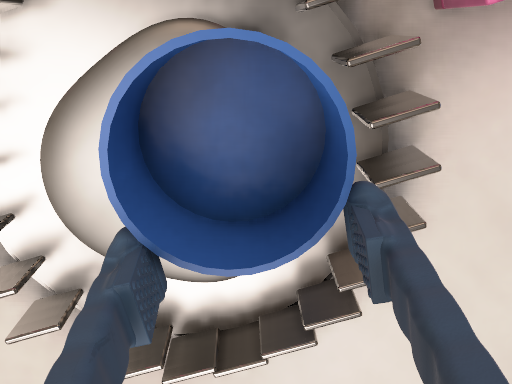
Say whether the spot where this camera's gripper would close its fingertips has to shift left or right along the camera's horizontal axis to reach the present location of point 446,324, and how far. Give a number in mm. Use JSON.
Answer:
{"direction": "right", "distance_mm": 45}

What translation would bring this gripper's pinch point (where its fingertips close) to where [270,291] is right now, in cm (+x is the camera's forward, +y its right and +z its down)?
(14.5, 1.2, 5.4)

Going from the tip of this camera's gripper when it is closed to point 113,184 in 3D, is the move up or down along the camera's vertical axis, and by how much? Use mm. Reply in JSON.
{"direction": "up", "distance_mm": 23}

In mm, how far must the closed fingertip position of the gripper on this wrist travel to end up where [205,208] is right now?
39

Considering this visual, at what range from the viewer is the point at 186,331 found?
332 mm

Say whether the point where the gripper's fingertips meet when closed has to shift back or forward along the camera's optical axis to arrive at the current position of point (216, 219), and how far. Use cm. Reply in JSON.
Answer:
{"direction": "forward", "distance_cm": 3.2}

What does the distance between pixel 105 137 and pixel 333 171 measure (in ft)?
0.284

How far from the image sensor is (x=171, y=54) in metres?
0.161

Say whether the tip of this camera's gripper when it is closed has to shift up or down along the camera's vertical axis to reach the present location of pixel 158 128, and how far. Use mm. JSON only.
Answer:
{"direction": "up", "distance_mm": 48}

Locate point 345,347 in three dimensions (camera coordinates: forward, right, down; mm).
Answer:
(351, 72, 126)

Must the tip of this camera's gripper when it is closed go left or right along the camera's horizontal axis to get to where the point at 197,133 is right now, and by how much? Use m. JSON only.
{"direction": "left", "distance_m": 0.024}

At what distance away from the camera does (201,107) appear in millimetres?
189

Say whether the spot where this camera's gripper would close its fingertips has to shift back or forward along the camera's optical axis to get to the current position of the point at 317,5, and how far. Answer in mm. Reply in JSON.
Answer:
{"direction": "forward", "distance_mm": 38}

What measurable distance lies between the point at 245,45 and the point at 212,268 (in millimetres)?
93

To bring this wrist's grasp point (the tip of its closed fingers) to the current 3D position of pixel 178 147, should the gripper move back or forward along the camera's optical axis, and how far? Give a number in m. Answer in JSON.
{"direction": "forward", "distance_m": 0.020}

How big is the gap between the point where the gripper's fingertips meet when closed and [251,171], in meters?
0.038

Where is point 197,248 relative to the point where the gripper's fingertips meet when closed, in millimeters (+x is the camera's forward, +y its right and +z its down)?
(1, -22, 3)

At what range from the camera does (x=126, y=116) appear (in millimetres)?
166

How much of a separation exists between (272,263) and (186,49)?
0.095 meters

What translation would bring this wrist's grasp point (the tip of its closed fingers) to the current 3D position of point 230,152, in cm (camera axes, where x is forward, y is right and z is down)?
(2.1, -1.0, -3.8)
